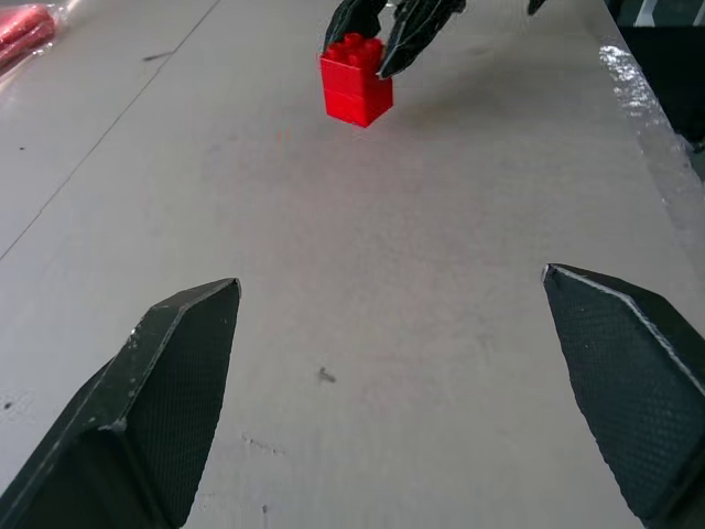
Query: 1 cm of clearance, enough for the red cube? Answer yes or no.
Result: no
Query: How far back from the lens is the red cube?
Result: 24.9 cm
